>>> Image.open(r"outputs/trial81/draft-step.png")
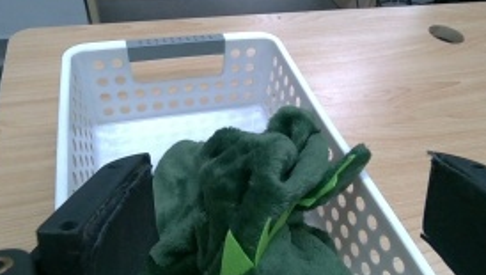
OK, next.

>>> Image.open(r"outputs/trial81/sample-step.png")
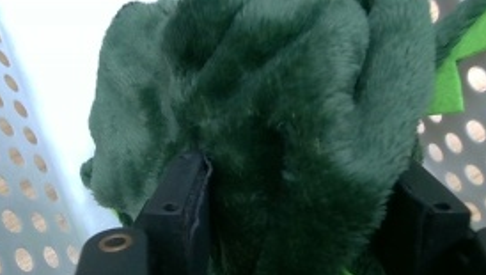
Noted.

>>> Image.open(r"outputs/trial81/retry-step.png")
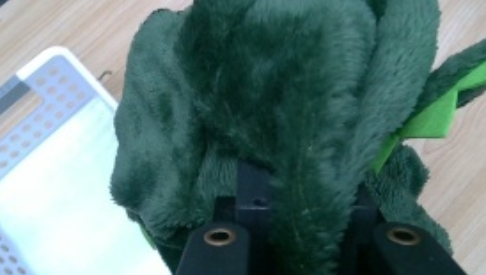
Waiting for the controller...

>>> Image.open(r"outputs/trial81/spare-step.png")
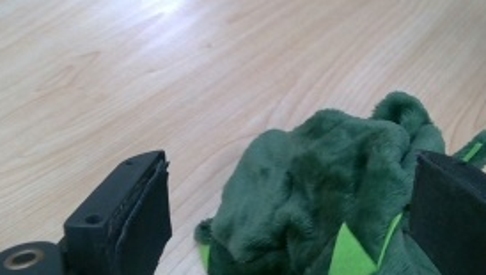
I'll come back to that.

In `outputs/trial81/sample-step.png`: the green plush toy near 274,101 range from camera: 76 millimeters
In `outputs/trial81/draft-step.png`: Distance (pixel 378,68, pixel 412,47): 82 millimeters
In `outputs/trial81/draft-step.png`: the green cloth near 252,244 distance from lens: 158 millimeters
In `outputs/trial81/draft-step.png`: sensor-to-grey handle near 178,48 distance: 316 millimeters
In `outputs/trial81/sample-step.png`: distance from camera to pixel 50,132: 185 millimeters
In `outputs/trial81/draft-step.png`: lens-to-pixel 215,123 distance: 355 millimeters
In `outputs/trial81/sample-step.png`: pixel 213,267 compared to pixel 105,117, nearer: pixel 213,267
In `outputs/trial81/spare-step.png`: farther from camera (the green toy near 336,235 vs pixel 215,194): pixel 215,194
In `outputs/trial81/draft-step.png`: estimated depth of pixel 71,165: 224 millimeters
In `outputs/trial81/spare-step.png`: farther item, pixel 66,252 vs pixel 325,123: pixel 325,123
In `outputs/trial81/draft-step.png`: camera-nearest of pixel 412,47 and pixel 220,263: pixel 220,263
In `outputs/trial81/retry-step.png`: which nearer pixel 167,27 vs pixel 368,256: pixel 368,256
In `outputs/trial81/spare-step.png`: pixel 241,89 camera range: 314 millimeters
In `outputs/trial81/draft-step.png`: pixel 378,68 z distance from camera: 453 millimeters
